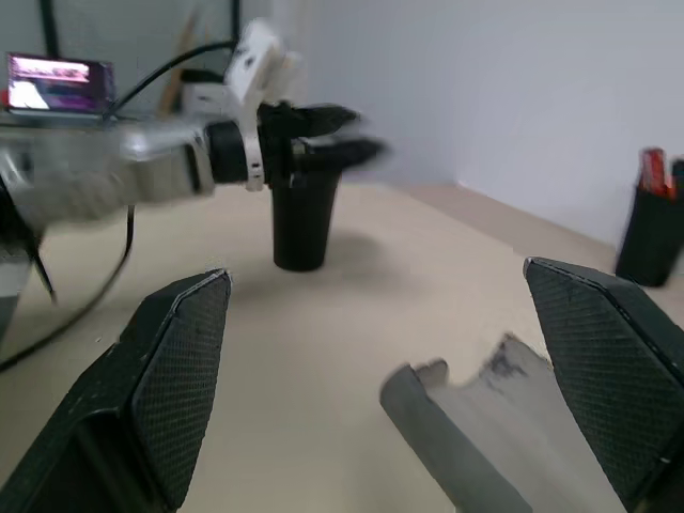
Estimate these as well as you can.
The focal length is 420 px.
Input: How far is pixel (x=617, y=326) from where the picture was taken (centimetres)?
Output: 6.8
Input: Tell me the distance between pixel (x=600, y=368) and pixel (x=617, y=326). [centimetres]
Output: 0.9
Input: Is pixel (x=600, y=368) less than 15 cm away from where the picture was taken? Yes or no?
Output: Yes.
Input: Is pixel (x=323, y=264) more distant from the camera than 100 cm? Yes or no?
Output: No.
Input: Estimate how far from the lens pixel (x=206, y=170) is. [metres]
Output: 0.328
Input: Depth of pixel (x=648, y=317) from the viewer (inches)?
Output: 2.6
